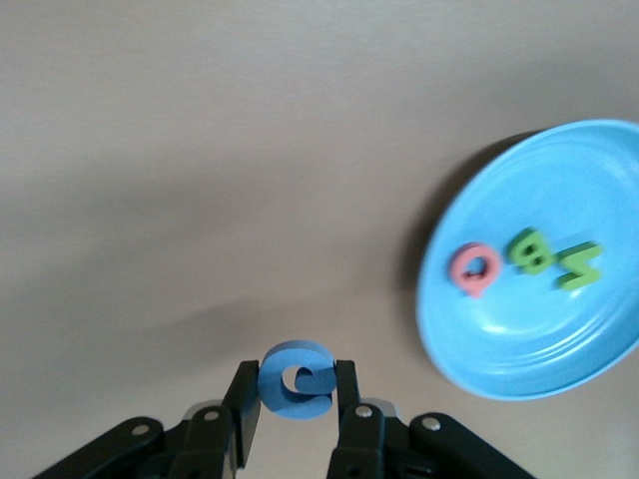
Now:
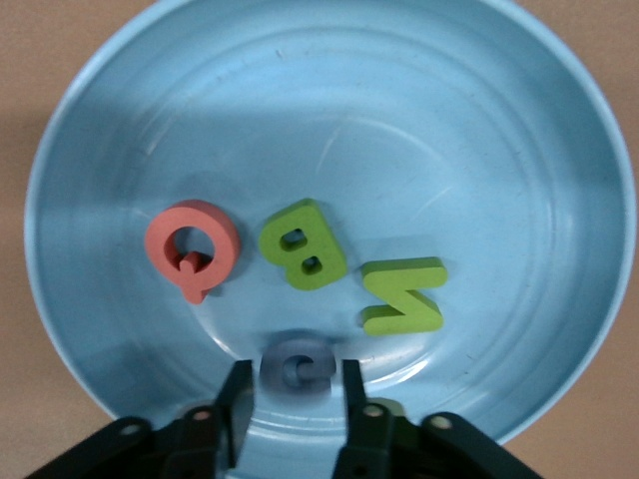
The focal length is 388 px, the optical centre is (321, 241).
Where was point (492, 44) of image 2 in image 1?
[622, 137]
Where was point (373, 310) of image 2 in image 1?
[566, 277]
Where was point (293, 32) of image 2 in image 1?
[527, 150]
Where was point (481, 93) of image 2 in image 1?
[610, 155]
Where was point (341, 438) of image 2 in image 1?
[551, 360]
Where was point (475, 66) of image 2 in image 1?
[609, 145]
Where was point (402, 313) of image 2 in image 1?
[580, 275]
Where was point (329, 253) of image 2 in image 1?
[546, 252]
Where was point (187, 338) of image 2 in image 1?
[463, 322]
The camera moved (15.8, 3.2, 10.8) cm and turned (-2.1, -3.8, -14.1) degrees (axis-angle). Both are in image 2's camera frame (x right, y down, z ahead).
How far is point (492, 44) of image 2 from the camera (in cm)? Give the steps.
Match in image 1: (622, 137)
Lens distortion: small
Without the rotation = (622, 137) rotated by (2.1, 3.8, 14.1) degrees = (687, 200)
Parallax in x = 687 − 492 = 195 px
Pixels from centre = 687 − 321 = 366 px
Depth = (focal length × move right − pixels from centre × move ahead) / parallax = (388 × 15.8 − 366 × 10.8) / 195 = (6130.4 − 3952.8) / 195 = 2177.6 / 195 = 11.2 cm
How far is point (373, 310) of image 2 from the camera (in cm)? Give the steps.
Match in image 1: (566, 277)
Lens distortion: small
Without the rotation = (566, 277) rotated by (2.1, 3.8, 14.1) degrees = (586, 328)
Parallax in x = 586 − 373 = 213 px
Pixels from centre = 586 − 321 = 265 px
Depth = (focal length × move right − pixels from centre × move ahead) / parallax = (388 × 15.8 − 265 × 10.8) / 213 = (6130.4 − 2862) / 213 = 3268.4 / 213 = 15.3 cm
